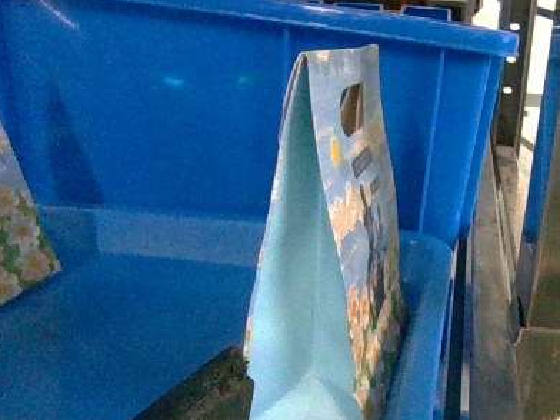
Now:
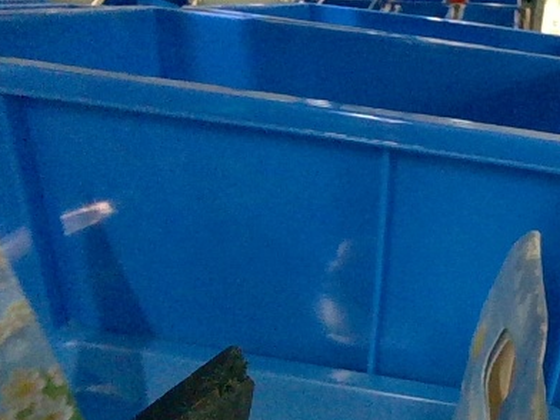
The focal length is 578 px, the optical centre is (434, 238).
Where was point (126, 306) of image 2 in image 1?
[79, 175]
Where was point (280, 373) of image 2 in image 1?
[208, 221]
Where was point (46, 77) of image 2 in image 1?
out of view
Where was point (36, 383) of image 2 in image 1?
[12, 199]
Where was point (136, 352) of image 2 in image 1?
[88, 210]
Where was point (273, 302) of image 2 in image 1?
[202, 164]
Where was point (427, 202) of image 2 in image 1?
hidden
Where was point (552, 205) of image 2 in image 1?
[408, 71]
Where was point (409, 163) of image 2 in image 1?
[303, 40]
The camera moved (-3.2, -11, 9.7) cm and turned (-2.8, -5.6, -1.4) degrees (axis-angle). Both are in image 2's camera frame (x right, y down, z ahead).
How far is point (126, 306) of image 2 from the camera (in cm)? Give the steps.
Same point in image 1: (79, 175)
Lens distortion: small
Corrected for the turn = (79, 175) rotated by (2.8, 5.6, 1.4) degrees = (152, 143)
Disparity in y = 143 − 306 = -163 px
Pixels from centre = 143 − 238 = -95 px
Depth = (focal length × move down − pixels from centre × move ahead) / disparity = (578 × (-11) − (-95) × 9.7) / (-163) = (-6358 − (-921.5)) / (-163) = -5436.5 / (-163) = 33.4 cm
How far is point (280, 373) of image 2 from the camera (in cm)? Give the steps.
Same point in image 1: (208, 221)
Lens distortion: small
Corrected for the turn = (208, 221) rotated by (2.8, 5.6, 1.4) degrees = (271, 189)
Disparity in y = 189 − 373 = -184 px
Pixels from centre = 189 − 238 = -49 px
Depth = (focal length × move down − pixels from centre × move ahead) / disparity = (578 × (-11) − (-49) × 9.7) / (-184) = (-6358 − (-475.3)) / (-184) = -5882.7 / (-184) = 32.0 cm
